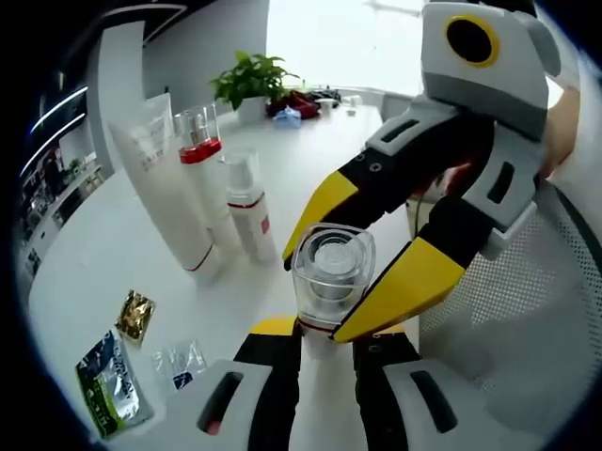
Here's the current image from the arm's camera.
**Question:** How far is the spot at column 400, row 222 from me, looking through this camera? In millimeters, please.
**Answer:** Depth: 272 millimeters.

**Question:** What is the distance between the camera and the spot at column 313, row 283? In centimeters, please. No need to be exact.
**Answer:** The depth is 7 centimeters.

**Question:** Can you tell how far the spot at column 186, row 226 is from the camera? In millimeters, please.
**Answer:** Close to 142 millimeters.

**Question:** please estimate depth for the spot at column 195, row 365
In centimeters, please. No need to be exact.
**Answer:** Approximately 12 centimeters.

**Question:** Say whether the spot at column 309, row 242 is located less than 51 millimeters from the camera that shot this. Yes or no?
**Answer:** no

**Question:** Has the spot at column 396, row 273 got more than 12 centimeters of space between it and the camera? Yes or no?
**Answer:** no

